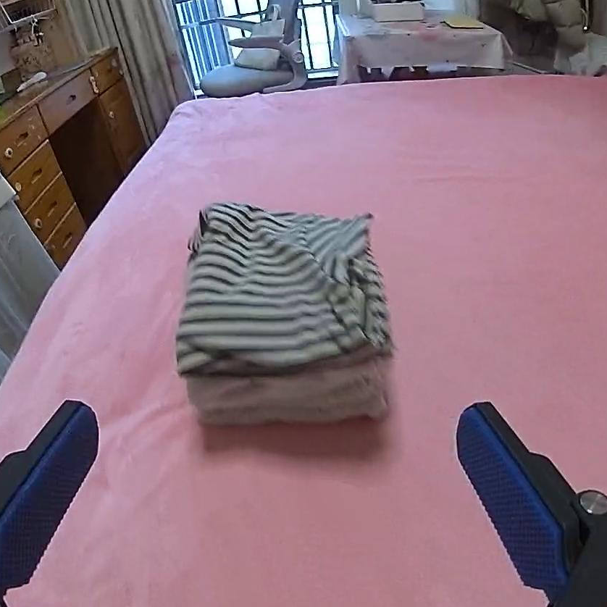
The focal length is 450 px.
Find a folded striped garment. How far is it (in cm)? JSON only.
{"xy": [275, 291], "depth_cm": 46.9}
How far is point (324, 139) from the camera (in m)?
1.086
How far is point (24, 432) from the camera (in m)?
0.543
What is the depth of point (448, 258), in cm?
69.2
